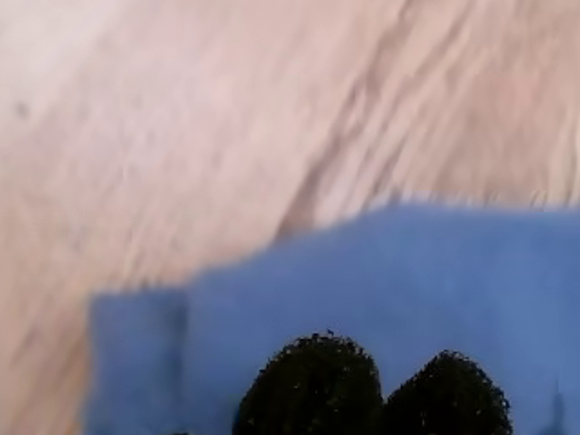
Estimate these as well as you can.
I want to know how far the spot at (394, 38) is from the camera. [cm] 18.7
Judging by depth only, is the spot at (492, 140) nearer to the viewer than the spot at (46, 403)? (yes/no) no
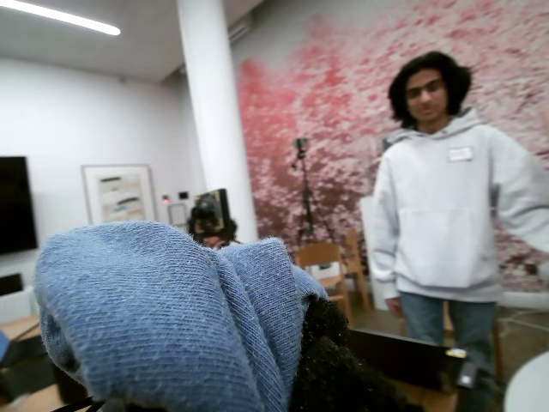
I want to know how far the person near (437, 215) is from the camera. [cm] 99.1
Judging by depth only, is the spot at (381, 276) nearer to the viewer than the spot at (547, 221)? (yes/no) no
